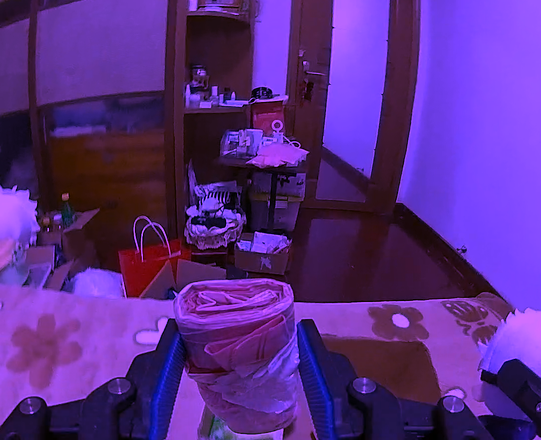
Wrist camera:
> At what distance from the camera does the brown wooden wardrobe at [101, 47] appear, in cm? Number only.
102.1
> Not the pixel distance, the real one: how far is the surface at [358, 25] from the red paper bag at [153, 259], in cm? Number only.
190.8
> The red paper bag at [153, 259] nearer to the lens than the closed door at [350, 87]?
yes
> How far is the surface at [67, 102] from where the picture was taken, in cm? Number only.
109.1
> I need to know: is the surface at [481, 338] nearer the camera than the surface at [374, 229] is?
yes
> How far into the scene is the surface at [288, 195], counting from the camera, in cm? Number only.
165.3
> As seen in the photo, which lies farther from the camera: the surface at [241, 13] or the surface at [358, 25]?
surface at [358, 25]
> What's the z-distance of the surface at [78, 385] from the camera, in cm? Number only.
32.3
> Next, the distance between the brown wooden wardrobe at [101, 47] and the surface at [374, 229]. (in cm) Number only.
191.4
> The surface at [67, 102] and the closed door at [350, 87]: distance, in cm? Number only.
168.2
